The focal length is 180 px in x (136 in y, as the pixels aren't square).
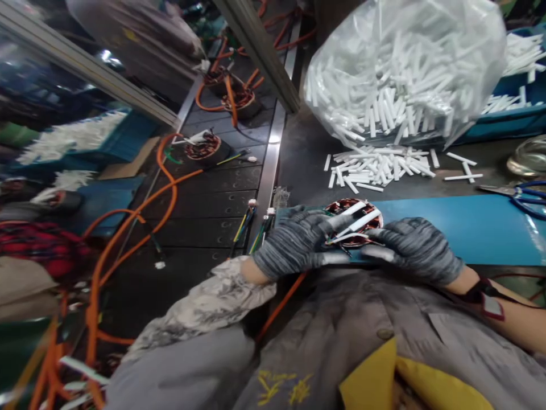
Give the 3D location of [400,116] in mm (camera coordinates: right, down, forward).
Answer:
(221, -210, 267)

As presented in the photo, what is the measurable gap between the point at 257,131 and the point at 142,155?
1.636 ft

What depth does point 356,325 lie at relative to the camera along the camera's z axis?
8.20 inches

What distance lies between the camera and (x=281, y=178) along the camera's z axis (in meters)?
0.496

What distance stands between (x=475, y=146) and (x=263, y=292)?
0.552 m

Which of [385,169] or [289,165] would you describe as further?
[289,165]

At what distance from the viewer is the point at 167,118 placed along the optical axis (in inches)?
34.20

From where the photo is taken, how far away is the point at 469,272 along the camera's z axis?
0.552 ft

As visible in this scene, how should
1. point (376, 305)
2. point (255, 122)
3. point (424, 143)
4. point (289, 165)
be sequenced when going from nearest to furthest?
point (376, 305) → point (424, 143) → point (289, 165) → point (255, 122)

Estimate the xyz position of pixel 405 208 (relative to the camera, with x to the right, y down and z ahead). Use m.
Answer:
(0.255, 0.010, 0.292)

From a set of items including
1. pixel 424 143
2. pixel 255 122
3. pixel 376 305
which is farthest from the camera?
pixel 255 122

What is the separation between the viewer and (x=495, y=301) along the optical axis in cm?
14.1

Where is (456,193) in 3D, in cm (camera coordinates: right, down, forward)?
(34.8, -3.0, 26.0)

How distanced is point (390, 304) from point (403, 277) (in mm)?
128

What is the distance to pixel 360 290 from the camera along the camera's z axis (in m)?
0.305

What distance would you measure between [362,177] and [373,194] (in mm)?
58

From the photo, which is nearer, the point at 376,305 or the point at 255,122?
the point at 376,305

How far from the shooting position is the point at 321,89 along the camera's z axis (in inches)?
10.82

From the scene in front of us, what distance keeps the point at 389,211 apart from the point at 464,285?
0.186m

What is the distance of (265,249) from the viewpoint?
0.264m

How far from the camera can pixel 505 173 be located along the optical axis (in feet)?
0.751

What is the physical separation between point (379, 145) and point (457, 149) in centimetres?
18.0
